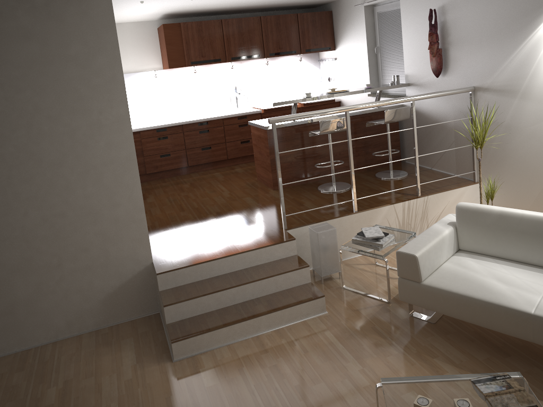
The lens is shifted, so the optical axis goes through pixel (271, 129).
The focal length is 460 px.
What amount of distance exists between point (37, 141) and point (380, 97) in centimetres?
408

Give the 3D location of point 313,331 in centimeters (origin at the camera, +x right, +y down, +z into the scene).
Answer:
(31, 150, 344)

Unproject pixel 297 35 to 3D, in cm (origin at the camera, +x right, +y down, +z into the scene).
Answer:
(41, -148, 733)

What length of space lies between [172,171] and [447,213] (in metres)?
3.88

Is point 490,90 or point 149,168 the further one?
point 149,168

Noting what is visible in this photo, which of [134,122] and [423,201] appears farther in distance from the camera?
[134,122]

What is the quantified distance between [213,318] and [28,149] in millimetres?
1878

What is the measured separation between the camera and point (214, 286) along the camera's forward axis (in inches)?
144

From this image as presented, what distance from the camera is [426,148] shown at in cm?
581

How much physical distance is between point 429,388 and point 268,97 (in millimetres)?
5898

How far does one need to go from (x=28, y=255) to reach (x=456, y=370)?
3129 mm

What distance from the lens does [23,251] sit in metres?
3.54

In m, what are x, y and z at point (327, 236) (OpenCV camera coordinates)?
(0.50, 0.95, 4.10)

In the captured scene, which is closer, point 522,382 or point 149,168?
point 522,382

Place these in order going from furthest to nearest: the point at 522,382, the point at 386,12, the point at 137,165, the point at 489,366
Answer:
the point at 386,12
the point at 137,165
the point at 489,366
the point at 522,382

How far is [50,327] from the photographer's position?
3.67 metres

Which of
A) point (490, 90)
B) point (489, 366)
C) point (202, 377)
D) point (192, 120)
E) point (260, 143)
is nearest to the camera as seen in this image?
point (489, 366)

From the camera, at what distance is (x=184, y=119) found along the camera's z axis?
23.3ft

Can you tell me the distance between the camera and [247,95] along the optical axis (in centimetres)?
780

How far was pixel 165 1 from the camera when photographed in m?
5.36

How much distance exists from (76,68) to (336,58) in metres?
4.85

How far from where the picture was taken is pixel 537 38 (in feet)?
13.6

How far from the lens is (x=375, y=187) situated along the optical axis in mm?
5290
